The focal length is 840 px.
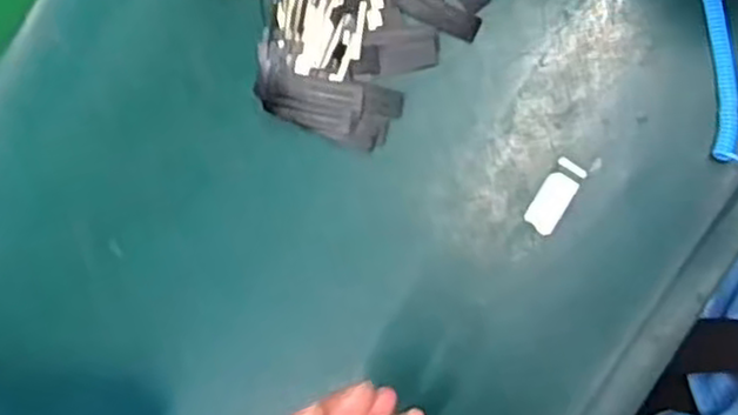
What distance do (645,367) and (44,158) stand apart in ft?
1.03

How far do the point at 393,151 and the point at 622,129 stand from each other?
112 mm

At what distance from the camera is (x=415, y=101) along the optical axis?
0.41 meters

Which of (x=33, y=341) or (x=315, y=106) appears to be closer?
(x=315, y=106)

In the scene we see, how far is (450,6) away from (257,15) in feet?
0.32

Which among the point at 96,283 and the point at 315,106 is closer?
the point at 315,106

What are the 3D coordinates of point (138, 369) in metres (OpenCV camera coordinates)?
(-0.115, 0.082, 0.457)

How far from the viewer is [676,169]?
0.38 metres

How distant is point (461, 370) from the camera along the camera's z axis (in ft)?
1.35

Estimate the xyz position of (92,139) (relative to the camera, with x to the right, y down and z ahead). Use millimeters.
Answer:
(-136, -35, 443)

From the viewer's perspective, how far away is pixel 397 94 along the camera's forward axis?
16.22 inches

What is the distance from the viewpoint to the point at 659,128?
386 mm

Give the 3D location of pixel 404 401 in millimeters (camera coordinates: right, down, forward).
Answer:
(19, 95, 422)

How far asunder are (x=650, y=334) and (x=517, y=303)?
0.212 feet

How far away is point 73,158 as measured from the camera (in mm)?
445

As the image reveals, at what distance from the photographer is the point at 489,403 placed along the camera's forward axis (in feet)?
1.34

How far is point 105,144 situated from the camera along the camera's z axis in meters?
0.44

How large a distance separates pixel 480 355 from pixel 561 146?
0.11m

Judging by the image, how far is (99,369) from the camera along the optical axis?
1.501 ft

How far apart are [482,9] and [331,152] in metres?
0.10

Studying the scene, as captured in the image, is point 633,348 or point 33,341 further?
point 33,341
